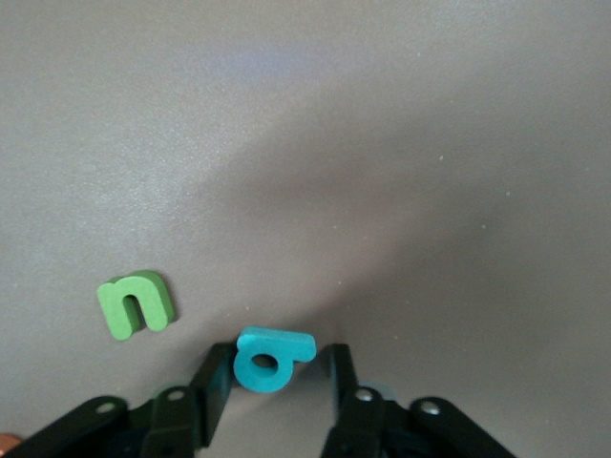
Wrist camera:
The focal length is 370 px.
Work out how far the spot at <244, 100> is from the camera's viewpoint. 14.2 cm
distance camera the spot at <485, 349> 16.0 cm
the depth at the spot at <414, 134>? 14.6 cm
